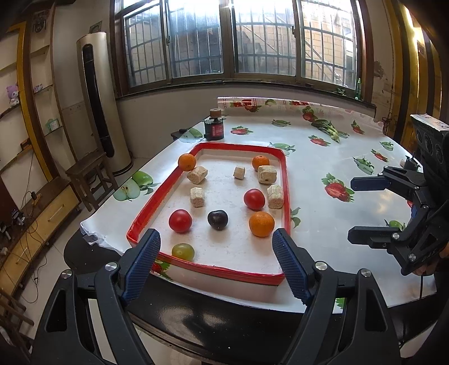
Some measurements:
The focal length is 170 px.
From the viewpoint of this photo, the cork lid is 47.1 cm away.
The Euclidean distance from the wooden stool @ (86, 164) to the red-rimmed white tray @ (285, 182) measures 153.4 cm.
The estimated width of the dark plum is 2.8 cm.
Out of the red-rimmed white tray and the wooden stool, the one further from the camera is the wooden stool.
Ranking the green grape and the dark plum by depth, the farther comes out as the dark plum.
